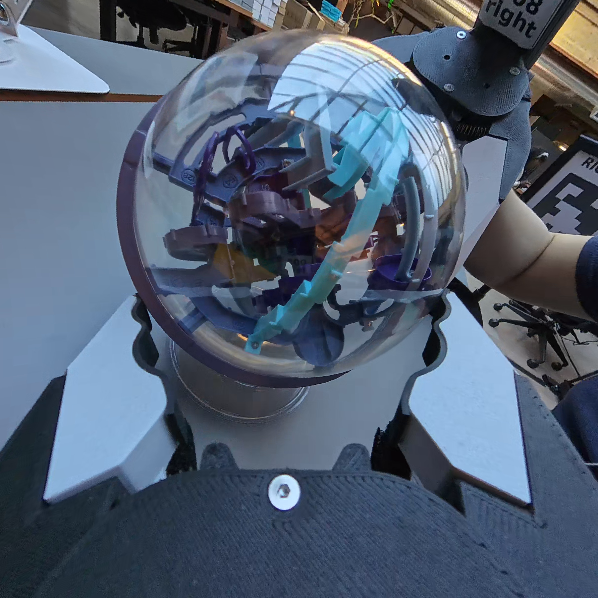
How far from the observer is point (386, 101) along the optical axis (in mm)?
94

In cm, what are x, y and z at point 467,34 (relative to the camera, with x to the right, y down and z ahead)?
(10.5, -16.7, 17.8)

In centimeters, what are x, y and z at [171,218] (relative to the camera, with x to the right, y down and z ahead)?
(-4.7, -2.9, 9.7)

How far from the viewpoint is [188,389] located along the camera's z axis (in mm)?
163

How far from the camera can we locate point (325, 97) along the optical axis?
9.0cm

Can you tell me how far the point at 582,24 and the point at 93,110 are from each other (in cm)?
837.8

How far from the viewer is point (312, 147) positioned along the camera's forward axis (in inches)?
3.55

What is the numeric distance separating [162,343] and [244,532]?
15.4 centimetres

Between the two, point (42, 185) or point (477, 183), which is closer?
point (477, 183)

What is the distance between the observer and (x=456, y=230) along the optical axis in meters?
0.110

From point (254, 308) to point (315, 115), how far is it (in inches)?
2.71

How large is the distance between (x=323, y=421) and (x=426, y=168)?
0.545ft

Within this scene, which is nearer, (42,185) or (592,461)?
(42,185)

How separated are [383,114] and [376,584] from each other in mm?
118

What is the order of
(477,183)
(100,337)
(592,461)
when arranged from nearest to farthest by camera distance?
(100,337), (477,183), (592,461)

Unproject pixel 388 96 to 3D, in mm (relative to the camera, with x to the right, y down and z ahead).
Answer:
(30, -69, 95)

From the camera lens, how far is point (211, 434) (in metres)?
0.153

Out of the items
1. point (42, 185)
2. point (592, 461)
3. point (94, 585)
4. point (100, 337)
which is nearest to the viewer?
point (94, 585)

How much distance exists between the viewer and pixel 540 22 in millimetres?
154

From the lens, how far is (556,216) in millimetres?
757

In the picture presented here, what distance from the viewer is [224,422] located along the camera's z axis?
0.161 meters

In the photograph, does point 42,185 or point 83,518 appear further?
point 42,185

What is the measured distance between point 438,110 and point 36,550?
16.2 centimetres
